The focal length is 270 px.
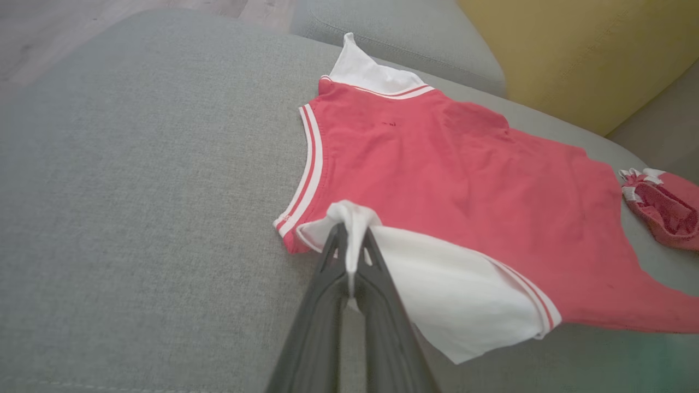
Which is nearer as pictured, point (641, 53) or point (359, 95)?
point (359, 95)

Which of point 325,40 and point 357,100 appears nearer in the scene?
point 357,100

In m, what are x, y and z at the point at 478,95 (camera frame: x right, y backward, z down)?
(0.224, -0.459, -0.196)

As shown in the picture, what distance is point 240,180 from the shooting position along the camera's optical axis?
22.3 centimetres

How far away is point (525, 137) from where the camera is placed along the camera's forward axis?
0.370m

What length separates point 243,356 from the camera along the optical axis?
0.561ft

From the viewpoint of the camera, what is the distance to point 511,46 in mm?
746

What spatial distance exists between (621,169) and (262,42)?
0.645 meters

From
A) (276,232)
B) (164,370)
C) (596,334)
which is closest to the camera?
(164,370)

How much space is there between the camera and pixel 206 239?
0.193m

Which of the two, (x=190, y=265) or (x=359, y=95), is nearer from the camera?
(x=190, y=265)

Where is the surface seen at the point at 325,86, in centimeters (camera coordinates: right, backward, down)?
(-2.6, -29.3, -13.4)

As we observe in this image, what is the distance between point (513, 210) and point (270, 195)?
9.66 inches

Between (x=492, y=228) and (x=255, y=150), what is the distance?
23.7cm

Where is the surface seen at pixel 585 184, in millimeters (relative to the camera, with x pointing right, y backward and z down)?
(312, -341, -31)

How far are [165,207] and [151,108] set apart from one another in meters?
0.114

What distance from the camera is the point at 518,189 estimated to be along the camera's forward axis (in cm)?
29.8

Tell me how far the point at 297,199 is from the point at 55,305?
16.7 cm

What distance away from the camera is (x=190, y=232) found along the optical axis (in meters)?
0.192

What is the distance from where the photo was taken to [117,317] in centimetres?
15.9

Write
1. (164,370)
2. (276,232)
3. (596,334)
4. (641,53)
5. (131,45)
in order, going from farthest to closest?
(641,53) > (131,45) > (596,334) > (276,232) > (164,370)

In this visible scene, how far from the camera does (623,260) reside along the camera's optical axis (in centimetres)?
28.2

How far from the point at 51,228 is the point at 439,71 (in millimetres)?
705
